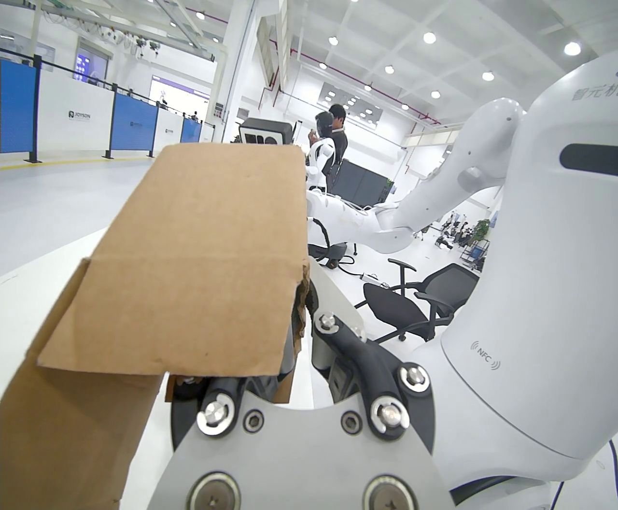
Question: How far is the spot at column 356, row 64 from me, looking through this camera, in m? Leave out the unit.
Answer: 5.982

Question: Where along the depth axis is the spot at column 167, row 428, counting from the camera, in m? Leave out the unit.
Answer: 0.281

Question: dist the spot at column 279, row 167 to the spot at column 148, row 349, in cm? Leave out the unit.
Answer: 9.2

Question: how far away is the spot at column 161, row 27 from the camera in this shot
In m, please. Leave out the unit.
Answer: 4.577

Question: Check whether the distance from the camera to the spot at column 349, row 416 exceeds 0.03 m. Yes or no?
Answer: Yes.

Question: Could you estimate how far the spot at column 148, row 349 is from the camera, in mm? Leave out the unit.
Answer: 61

